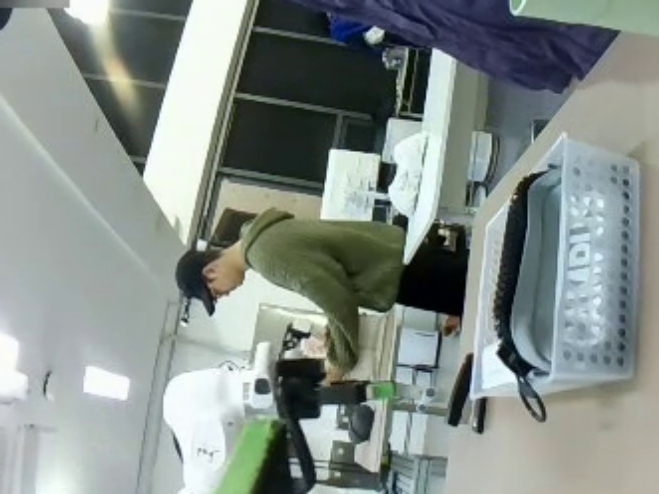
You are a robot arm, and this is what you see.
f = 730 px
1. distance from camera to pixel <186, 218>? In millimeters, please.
Approximately 5356mm.
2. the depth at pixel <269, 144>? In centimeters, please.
Approximately 527.2cm.
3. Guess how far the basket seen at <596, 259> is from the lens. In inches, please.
Approximately 21.2in.
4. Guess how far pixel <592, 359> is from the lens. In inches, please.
Approximately 20.7in.
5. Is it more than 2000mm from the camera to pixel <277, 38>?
Yes.
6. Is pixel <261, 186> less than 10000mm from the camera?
Yes.
